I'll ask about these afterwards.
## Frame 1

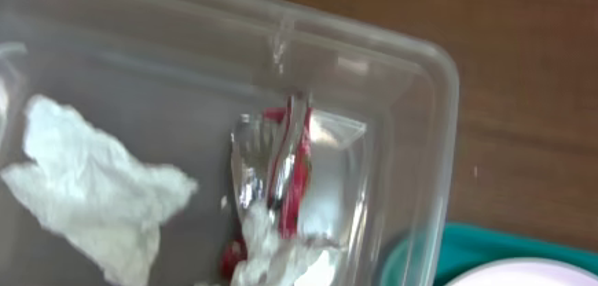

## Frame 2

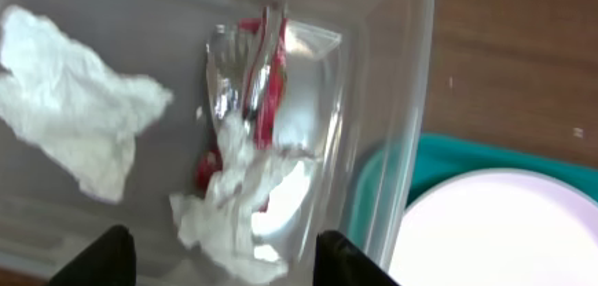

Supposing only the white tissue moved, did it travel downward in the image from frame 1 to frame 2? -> No
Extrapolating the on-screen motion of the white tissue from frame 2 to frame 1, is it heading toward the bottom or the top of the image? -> The bottom
